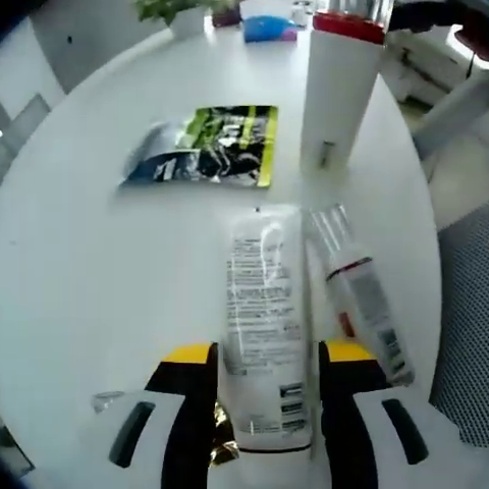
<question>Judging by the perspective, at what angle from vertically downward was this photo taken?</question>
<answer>Around 23 degrees</answer>
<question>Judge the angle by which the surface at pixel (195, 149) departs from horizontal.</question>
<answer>Around 2 degrees</answer>
